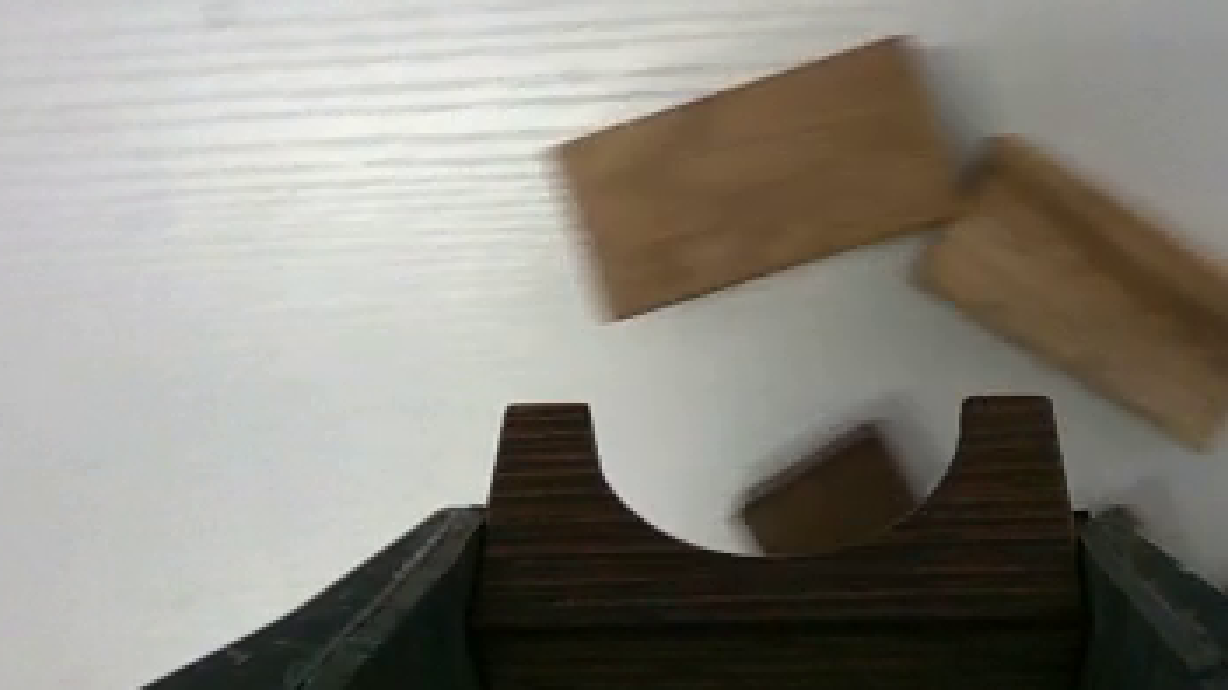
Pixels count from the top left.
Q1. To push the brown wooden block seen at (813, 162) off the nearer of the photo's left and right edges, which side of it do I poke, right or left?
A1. left

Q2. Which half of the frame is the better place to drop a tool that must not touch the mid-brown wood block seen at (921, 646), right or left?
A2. left

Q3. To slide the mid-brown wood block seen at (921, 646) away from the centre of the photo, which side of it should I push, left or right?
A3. left

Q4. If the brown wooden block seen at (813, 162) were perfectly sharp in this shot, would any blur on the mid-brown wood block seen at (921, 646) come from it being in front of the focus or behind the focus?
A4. in front of the focus

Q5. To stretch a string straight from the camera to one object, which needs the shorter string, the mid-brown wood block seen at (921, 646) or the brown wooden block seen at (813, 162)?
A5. the mid-brown wood block

